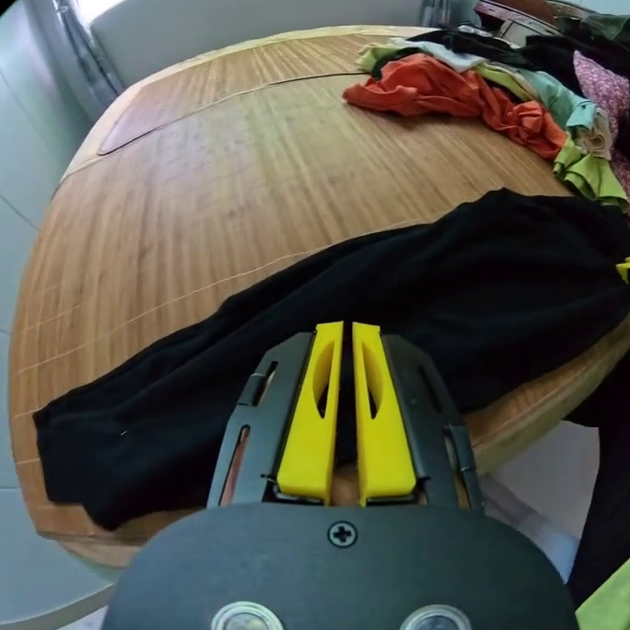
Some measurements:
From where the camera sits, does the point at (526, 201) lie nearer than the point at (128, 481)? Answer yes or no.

No

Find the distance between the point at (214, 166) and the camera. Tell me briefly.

The point at (214, 166) sits 386 mm from the camera.

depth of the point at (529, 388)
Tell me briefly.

The point at (529, 388) sits 200 mm from the camera.

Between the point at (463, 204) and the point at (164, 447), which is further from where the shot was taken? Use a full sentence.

Depth comparison of the point at (164, 447) and the point at (463, 204): the farther is the point at (463, 204).

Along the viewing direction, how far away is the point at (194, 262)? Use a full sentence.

From the lens, the point at (194, 262) is about 309 mm away.

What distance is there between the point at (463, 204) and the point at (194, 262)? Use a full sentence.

A string stretched from the point at (463, 204) to the point at (194, 262) would measure 350 mm.

